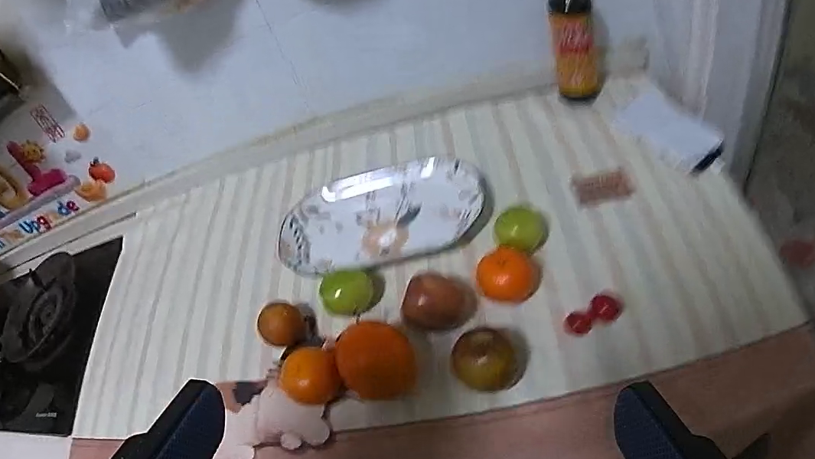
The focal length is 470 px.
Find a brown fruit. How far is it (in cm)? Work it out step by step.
Pixel: (482, 356)
Endpoints: (451, 359), (517, 359)
Apparent span = 517 − 451 = 66 px
Real span ≈ 6.3 cm
Depth = focal length × real span ÷ apparent span = 470 × 6.3 ÷ 66 = 44.9 cm
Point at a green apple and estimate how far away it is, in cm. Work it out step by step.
Pixel: (520, 228)
Endpoints: (495, 221), (547, 234)
Apparent span = √((547 − 495)² + (234 − 221)²) = 54 px
Real span ≈ 6.0 cm
Depth = focal length × real span ÷ apparent span = 470 × 6.0 ÷ 54 = 52.2 cm
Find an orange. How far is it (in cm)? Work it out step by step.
Pixel: (376, 359)
Endpoints: (336, 360), (415, 360)
Apparent span = 415 − 336 = 79 px
Real span ≈ 7.8 cm
Depth = focal length × real span ÷ apparent span = 470 × 7.8 ÷ 79 = 46.4 cm
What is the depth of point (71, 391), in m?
0.586
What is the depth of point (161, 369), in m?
0.570
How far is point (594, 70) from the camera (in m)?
0.620
